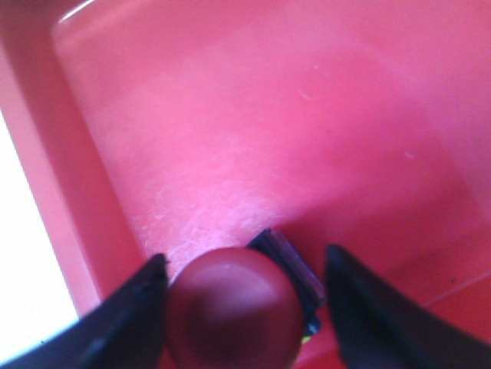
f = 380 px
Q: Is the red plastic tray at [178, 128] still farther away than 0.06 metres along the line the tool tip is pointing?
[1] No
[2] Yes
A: 2
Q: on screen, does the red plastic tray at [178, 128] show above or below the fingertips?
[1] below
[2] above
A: 2
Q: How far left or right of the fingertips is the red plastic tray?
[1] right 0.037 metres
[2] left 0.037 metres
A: 2
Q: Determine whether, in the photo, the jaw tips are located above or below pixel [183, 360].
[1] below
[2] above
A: 2
